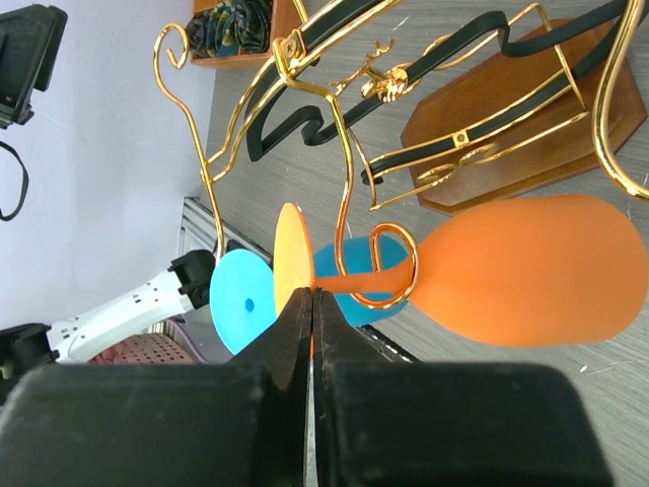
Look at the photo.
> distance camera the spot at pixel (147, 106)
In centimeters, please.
78.3
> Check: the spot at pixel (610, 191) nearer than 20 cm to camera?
Nope
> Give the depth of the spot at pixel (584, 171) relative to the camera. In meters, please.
0.347
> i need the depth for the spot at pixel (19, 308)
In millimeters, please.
780
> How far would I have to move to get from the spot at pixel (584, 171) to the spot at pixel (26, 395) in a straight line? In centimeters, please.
41.4
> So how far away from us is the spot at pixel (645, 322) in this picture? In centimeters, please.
32.9
